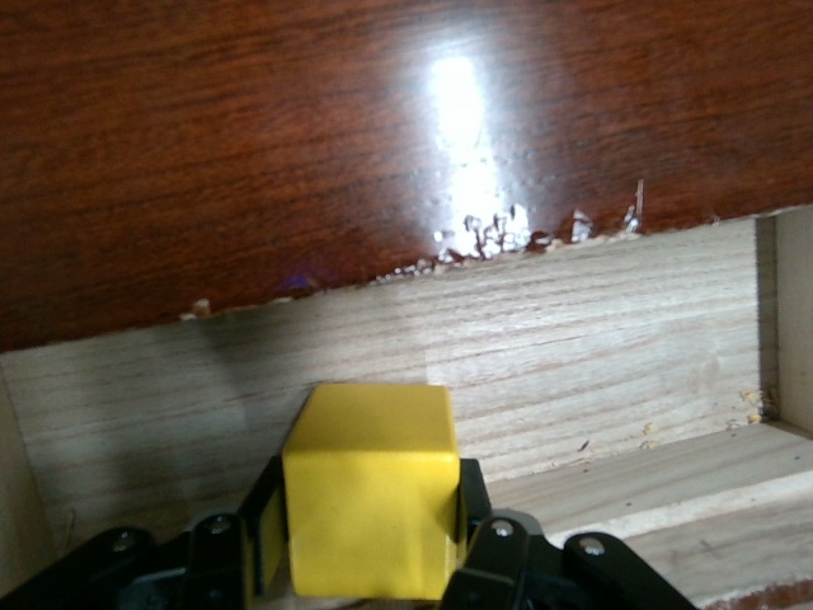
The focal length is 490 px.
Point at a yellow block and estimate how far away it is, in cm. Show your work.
Pixel: (371, 463)
Opposite edges: (287, 489), (457, 493)
Apparent size = √((457 - 287)² + (493 - 489)²) = 170 px
Actual size ≈ 4.7 cm
Distance from the camera = focal length × actual size / apparent size = 490 × 4.7 / 170 = 13.5 cm
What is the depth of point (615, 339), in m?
0.206
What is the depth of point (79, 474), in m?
0.181
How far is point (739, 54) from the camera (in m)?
0.105
